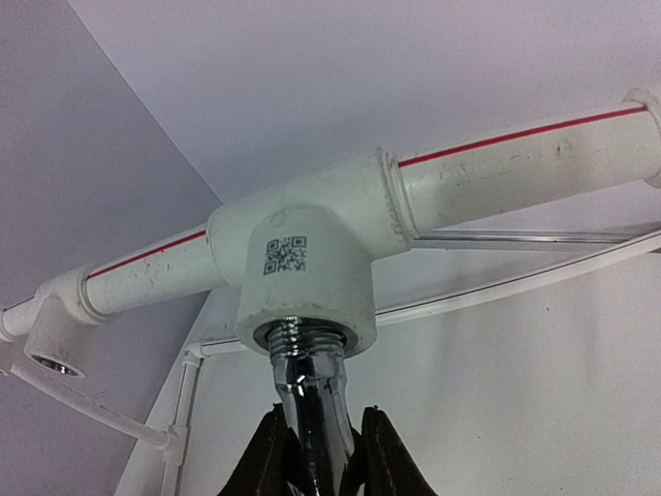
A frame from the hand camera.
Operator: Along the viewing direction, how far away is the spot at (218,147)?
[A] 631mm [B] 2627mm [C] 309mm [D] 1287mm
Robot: [A]
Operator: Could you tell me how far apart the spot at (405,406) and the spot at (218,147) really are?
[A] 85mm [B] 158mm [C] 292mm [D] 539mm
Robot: [D]
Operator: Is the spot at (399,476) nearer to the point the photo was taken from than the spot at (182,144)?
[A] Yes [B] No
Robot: [A]
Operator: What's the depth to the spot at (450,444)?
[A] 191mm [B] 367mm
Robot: [B]
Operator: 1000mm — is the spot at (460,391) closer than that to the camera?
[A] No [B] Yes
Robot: [B]
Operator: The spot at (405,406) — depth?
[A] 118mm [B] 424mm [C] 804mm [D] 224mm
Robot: [B]
